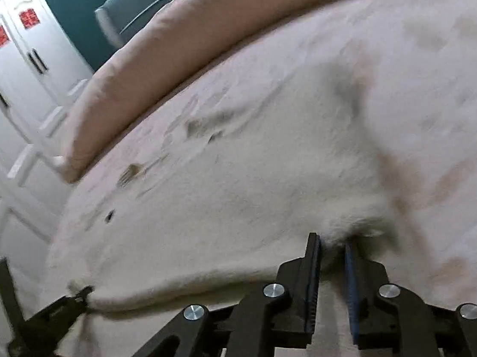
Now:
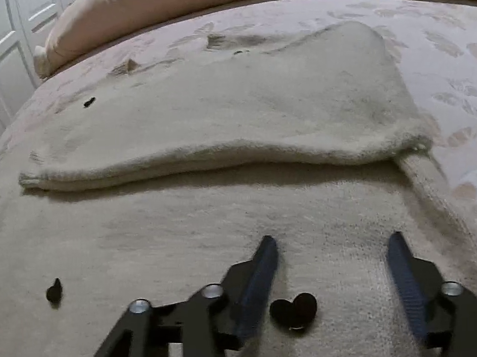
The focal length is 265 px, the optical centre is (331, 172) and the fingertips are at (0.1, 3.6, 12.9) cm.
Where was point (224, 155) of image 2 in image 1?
[210, 283]
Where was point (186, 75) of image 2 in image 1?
[174, 177]
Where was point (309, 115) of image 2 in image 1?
[272, 215]
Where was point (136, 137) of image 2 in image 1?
[147, 258]
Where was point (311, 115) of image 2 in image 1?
[273, 214]
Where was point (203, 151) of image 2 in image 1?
[192, 282]
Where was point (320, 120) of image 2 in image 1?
[281, 220]
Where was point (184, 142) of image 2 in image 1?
[178, 270]
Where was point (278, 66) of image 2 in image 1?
[243, 151]
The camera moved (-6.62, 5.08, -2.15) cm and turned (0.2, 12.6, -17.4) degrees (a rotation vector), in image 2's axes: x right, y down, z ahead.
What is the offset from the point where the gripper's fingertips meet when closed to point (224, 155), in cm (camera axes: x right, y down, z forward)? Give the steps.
Match in image 1: (210, 283)
Lens distortion: too large to triangulate
Estimated depth ≈ 14.2 cm
Right of the camera ≈ -6.1 cm
Down from the camera ≈ -1.0 cm
Offset = (right, down, depth) − fingertips = (-6.1, -1.0, 14.2) − (0.1, 3.6, 12.9) = (-6.2, -4.6, 1.3) cm
Between the fingers? no
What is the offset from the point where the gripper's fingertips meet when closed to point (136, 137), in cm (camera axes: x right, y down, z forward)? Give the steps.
Match in image 1: (147, 258)
Lens distortion: too large to triangulate
Estimated depth ≈ 16.6 cm
Right of the camera ≈ -15.4 cm
Down from the camera ≈ -2.8 cm
Offset = (right, down, depth) − fingertips = (-15.4, -2.8, 16.6) − (0.1, 3.6, 12.9) = (-15.5, -6.4, 3.7) cm
Between the fingers? no
